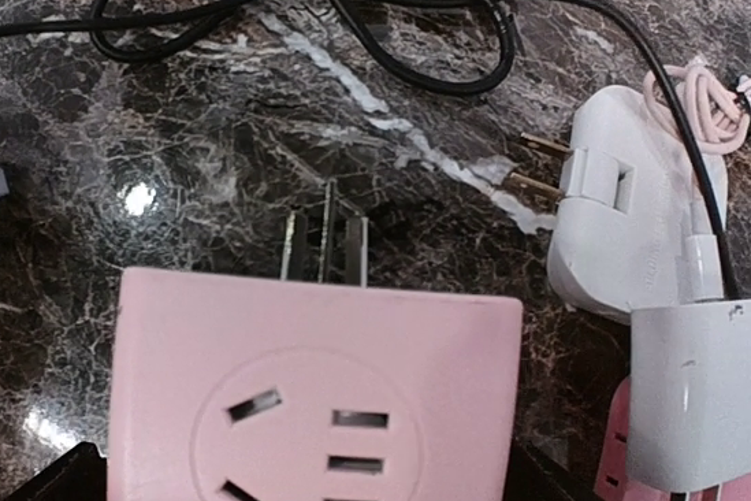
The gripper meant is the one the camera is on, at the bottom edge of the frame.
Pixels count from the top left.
Measured along the approach axis, the fingertips are short of the white adapter at pixel column 628, row 221 by 35 mm.
To line the gripper up with the white adapter at pixel column 628, row 221, it needs to move 85 mm to the right.
To center the pink cube socket at pixel column 318, row 416 on the tool axis, the gripper moves 1 mm to the right and 41 mm up.
